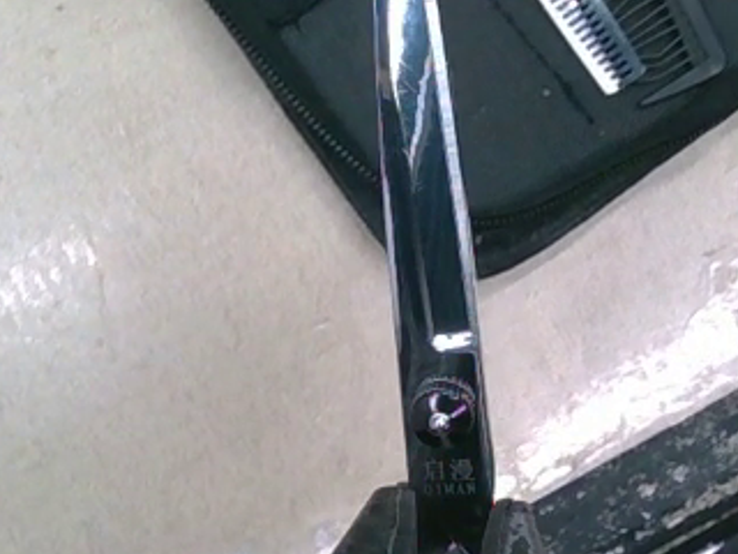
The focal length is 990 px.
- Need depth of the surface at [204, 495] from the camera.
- About 9.3 inches.
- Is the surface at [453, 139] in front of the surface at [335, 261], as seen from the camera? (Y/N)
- Y.
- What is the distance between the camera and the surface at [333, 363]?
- About 9.3 inches from the camera.
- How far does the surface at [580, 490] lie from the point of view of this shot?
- Approximately 9.4 inches.
